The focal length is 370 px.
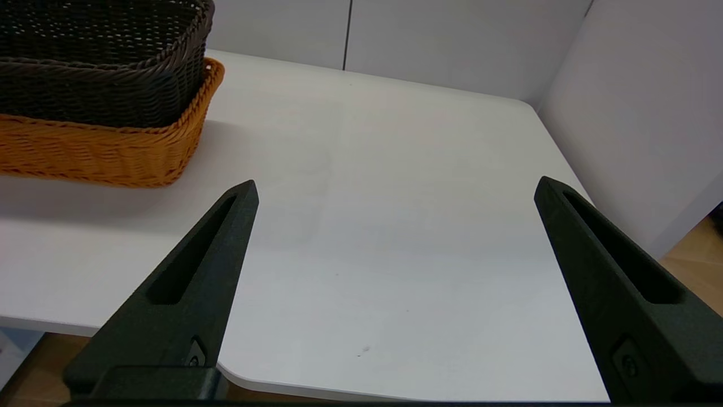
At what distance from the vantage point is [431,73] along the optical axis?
710mm

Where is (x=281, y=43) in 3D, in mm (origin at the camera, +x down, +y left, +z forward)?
(-338, 93, 701)

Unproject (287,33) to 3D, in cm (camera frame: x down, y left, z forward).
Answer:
(-35.2, 7.9, 69.0)

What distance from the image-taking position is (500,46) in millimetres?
667

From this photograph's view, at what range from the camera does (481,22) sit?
2.116 ft

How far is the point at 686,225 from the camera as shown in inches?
16.74

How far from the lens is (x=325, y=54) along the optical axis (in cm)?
70.8

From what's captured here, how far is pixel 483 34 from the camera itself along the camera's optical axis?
65.7 cm

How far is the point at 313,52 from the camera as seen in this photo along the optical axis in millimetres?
709

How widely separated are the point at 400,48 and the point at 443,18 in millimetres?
92

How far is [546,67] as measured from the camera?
68.2 cm

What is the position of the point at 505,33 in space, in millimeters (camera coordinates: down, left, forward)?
(-341, -329, 651)

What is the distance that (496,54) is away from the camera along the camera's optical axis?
67.7 cm

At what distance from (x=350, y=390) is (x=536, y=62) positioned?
701 millimetres
